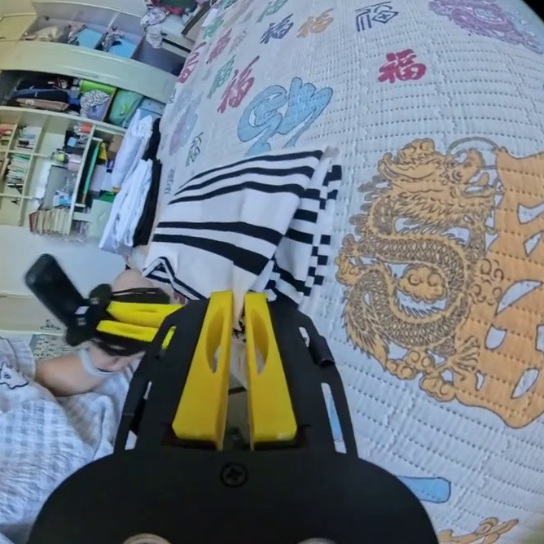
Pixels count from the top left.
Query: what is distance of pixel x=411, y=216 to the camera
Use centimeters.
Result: 17.1 centimeters
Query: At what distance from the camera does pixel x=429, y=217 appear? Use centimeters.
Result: 16.1 centimeters
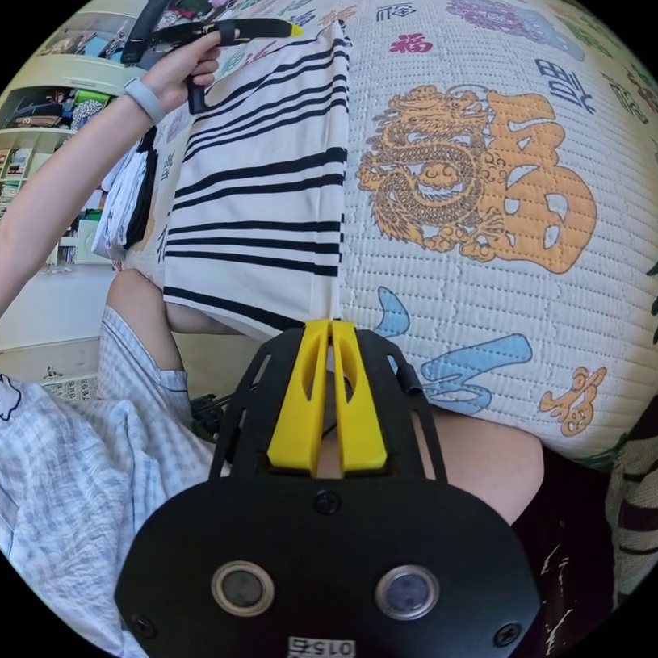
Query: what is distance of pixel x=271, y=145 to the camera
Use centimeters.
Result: 24.3 centimeters
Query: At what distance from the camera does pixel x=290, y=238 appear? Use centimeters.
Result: 24.3 centimeters
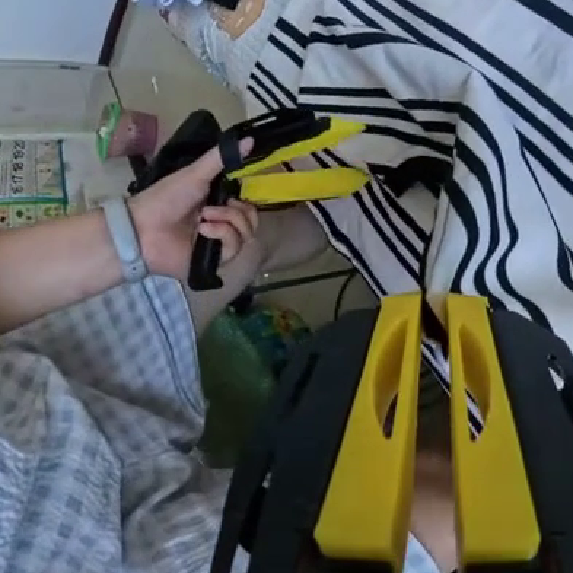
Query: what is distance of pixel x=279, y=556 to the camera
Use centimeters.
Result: 6.0 centimeters
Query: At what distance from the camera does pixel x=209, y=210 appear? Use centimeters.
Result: 35.3 centimeters
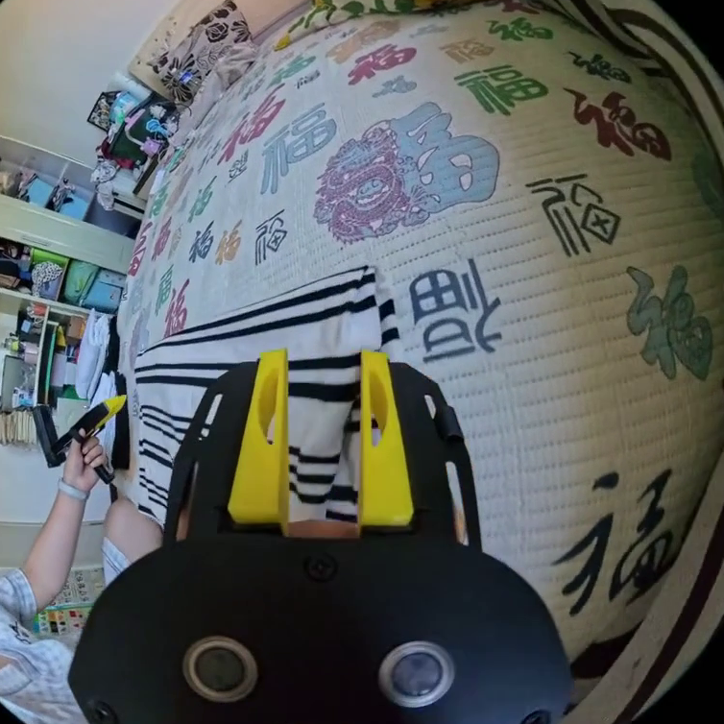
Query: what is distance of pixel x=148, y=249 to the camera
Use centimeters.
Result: 74.4 centimeters
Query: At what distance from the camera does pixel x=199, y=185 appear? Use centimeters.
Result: 56.6 centimeters
